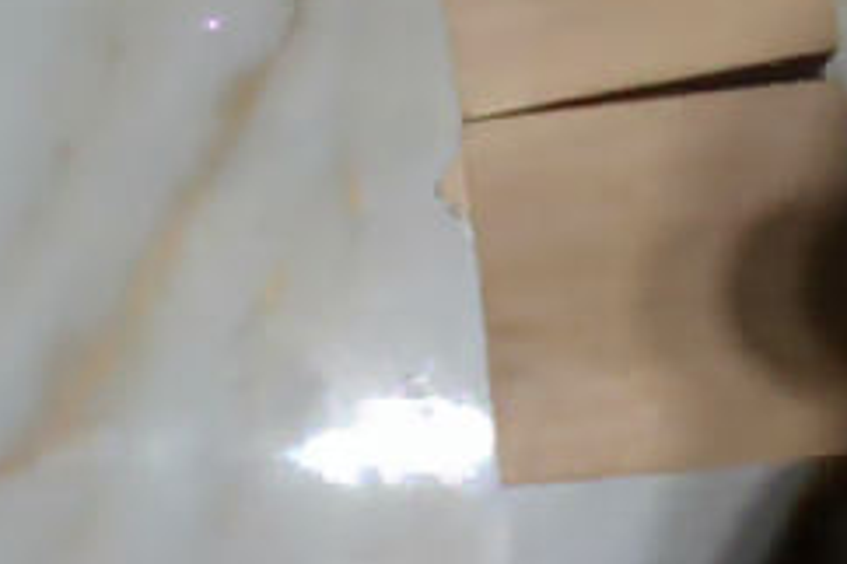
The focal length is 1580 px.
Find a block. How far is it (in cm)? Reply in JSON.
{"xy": [663, 204], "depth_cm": 20.7}
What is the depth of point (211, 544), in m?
0.309
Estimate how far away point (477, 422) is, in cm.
30.5
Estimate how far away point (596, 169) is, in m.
0.207
